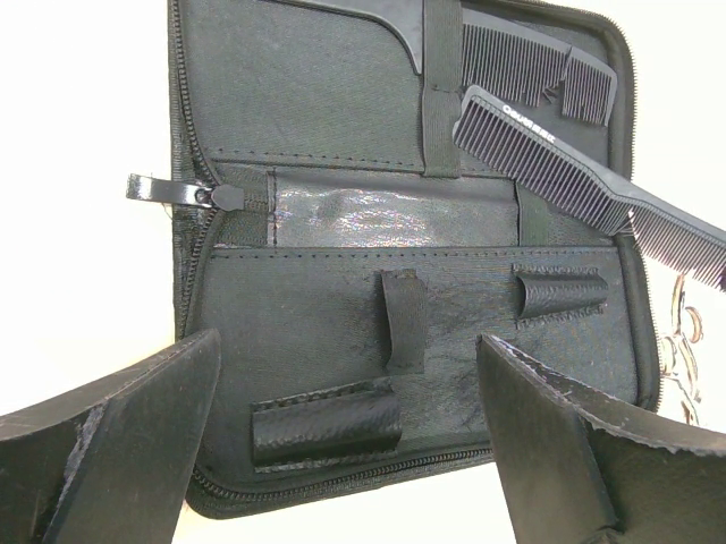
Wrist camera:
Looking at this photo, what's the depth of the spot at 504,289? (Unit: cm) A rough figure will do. 20 centimetres.
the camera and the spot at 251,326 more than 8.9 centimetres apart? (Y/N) Y.
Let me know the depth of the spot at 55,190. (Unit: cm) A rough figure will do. 14 centimetres.
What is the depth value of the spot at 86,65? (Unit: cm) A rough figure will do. 15 centimetres.
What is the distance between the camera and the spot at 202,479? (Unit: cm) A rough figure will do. 15 centimetres.
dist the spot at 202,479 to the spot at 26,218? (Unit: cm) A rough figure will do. 10 centimetres.
